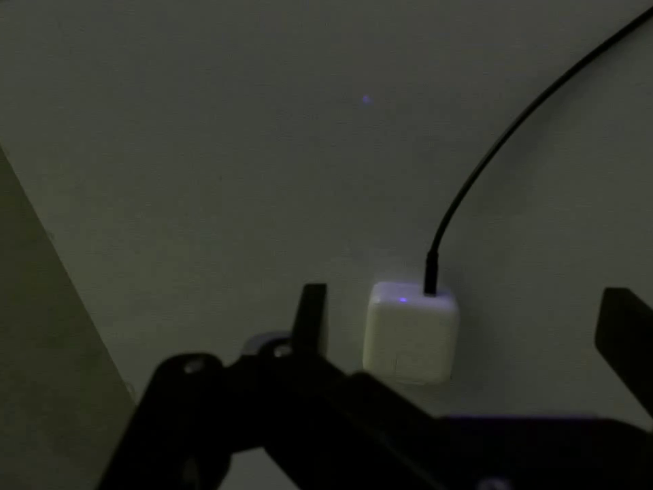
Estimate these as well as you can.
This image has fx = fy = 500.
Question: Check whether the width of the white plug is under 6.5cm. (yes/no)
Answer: yes

